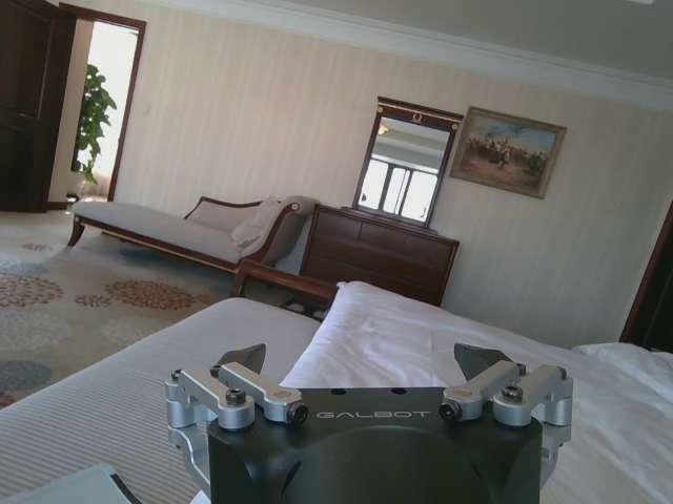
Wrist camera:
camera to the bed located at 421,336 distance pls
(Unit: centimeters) 126.0cm
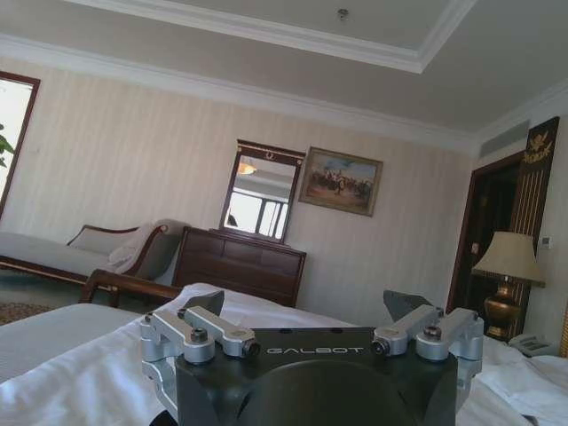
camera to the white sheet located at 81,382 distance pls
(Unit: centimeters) 60.5cm
